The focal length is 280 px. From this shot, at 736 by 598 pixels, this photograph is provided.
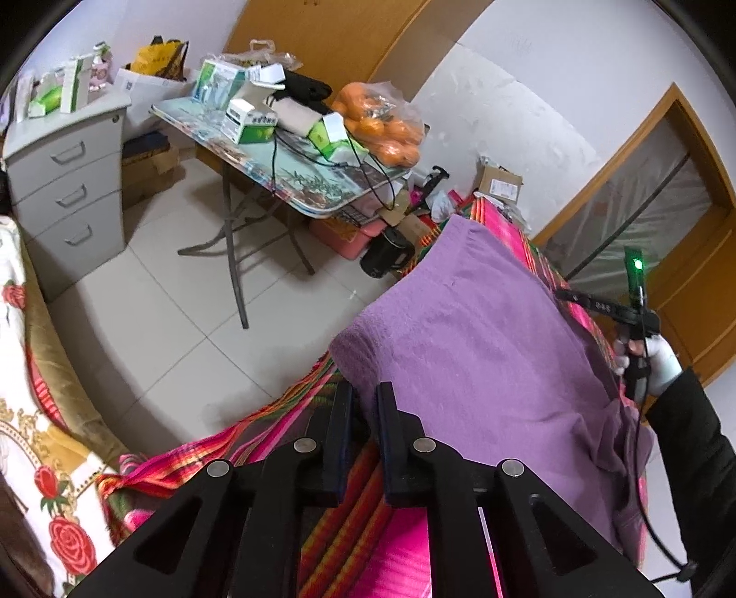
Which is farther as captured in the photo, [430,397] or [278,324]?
[278,324]

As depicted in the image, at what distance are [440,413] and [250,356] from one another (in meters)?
0.809

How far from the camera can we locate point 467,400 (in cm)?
16.0

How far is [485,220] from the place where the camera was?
18.09 inches

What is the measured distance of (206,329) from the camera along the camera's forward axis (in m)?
0.803

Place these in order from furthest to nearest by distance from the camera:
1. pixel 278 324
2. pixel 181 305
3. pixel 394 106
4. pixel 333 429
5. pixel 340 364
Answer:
pixel 278 324
pixel 181 305
pixel 394 106
pixel 340 364
pixel 333 429

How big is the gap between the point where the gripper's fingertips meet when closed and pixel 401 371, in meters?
0.026

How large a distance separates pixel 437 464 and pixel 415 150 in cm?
87.5

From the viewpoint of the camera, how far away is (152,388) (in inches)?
24.19

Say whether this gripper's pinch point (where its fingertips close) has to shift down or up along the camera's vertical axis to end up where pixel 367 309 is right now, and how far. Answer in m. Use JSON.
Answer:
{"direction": "up", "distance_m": 0.039}

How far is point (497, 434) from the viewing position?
0.517ft

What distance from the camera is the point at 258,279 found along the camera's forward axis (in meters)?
1.011

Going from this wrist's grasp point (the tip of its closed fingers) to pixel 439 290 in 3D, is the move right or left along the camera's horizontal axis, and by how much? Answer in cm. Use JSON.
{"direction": "right", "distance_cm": 5.6}

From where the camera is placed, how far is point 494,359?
0.661 ft

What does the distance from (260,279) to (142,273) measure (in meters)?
0.460

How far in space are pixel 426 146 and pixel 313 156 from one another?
99.0cm

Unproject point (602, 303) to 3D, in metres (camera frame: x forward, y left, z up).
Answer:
(0.280, -0.312, 0.017)

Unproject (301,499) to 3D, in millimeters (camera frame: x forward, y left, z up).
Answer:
(62, 17, -48)

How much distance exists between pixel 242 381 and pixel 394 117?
886 millimetres

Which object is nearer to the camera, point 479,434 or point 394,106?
point 479,434

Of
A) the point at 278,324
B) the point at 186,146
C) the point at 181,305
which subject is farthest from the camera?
the point at 186,146

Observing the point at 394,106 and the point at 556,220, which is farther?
the point at 556,220

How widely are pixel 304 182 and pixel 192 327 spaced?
23.77 inches

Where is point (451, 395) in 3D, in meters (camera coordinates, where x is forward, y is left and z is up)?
(0.156, -0.049, -0.046)

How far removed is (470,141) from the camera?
3.818ft

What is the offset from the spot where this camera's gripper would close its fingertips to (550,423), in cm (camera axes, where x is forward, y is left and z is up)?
(6.7, -16.1, -5.9)

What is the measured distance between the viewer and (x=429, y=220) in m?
1.335
